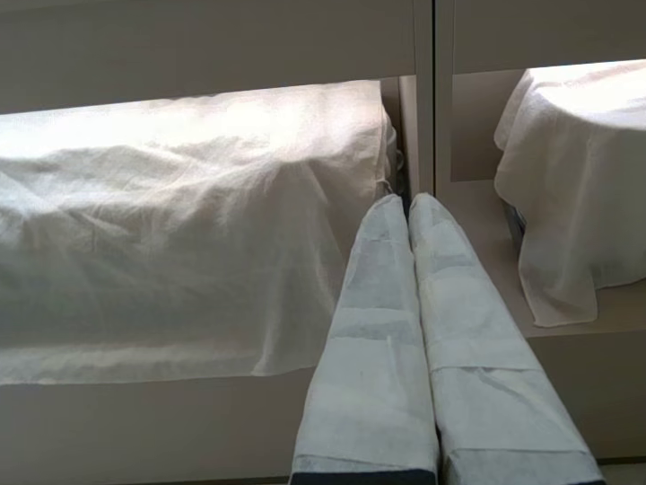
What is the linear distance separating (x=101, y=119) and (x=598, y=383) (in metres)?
0.825

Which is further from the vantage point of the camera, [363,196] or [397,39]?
[363,196]

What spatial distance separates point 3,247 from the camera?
826 millimetres

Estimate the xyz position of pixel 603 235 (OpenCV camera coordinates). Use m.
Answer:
(0.368, -0.009, 0.740)

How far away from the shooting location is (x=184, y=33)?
1.601ft

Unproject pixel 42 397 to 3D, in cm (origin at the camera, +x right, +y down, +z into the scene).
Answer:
(-41.4, 23.1, 88.9)

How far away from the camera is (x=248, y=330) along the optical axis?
80.4 centimetres

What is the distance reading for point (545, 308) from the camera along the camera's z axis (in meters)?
0.785

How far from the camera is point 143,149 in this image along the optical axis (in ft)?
2.684

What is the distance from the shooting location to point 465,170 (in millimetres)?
1000

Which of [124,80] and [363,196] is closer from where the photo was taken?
[124,80]

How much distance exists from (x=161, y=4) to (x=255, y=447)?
2.435 ft

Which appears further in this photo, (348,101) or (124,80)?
(348,101)

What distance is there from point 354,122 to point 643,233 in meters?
0.407

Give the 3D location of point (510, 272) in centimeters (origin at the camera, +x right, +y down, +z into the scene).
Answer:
(27.8, 4.5, 84.4)

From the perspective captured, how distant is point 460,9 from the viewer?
1.538 ft

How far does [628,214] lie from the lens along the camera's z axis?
722 millimetres

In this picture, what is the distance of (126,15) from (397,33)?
22.0 cm

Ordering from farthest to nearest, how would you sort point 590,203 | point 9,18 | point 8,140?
point 8,140 → point 590,203 → point 9,18

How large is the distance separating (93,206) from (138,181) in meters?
0.065

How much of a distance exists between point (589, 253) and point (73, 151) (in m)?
0.720

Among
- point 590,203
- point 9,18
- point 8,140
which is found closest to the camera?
point 9,18

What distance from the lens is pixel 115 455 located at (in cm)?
101.4
